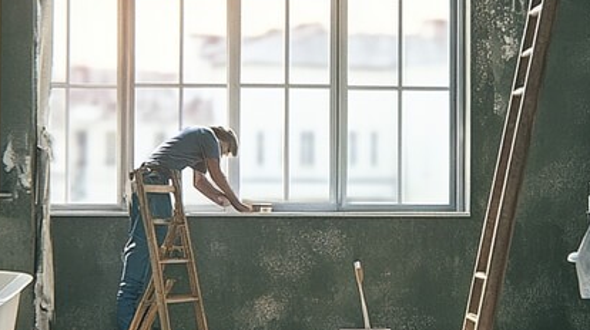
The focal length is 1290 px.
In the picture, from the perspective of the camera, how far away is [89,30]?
24.8 ft

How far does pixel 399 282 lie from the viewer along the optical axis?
748cm

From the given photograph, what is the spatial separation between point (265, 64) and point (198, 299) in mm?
1548

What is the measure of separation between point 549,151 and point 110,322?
2711mm

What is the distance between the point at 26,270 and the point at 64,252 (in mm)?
259

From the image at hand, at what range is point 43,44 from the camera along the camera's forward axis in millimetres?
7354

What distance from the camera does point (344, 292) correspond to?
24.5 feet

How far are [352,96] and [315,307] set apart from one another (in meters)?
1.27

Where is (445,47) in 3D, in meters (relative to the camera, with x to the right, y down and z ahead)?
(0.90, -0.70, 7.68)

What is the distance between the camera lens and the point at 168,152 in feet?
22.8

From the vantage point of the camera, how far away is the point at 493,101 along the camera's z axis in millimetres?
7487

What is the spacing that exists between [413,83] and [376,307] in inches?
53.2

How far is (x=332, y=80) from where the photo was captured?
7.64 meters

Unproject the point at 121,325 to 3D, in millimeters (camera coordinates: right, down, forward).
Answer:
(-943, 874, 7074)

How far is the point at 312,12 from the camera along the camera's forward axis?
25.2 ft

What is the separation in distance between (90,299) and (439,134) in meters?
2.25

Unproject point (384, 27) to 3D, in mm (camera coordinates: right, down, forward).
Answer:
(531, -819, 7676)

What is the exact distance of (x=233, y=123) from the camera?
760cm
